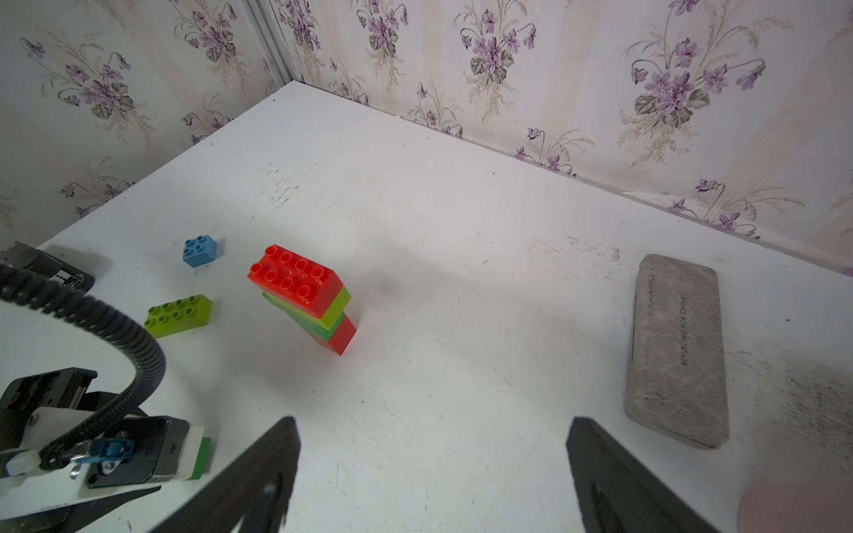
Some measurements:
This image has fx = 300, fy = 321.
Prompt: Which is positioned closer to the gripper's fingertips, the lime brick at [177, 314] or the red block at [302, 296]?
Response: red block

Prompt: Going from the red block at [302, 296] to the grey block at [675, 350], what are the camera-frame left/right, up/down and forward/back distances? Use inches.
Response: right 12.2, then down 2.0, then forward 2.1

